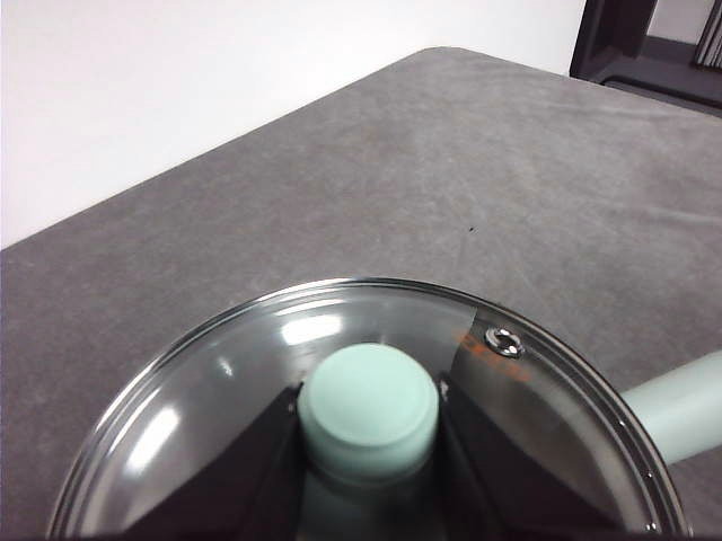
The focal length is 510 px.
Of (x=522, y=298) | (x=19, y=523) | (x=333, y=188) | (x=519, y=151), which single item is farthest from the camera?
(x=519, y=151)

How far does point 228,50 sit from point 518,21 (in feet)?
2.158

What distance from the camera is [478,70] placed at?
0.713 meters

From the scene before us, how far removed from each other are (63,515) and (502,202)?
0.421 meters

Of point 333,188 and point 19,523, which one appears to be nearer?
point 19,523

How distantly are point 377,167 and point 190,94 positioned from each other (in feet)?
0.648

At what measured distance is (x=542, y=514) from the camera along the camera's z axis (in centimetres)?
6.9

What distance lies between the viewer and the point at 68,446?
11.75 inches

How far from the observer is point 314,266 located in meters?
0.413

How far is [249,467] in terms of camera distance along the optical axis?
8.2 cm

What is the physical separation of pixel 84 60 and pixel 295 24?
0.234m

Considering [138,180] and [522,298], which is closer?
[522,298]

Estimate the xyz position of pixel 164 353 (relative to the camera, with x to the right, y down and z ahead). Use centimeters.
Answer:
(-6.8, 2.7, 16.9)

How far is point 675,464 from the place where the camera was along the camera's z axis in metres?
0.293

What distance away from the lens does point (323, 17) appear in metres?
0.593

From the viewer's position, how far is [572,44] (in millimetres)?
1222

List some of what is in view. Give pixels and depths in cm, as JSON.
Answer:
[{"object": "lid", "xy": [226, 396], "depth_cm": 17.2}]

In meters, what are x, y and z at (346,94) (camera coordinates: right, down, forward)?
(-0.029, -0.227, 0.657)
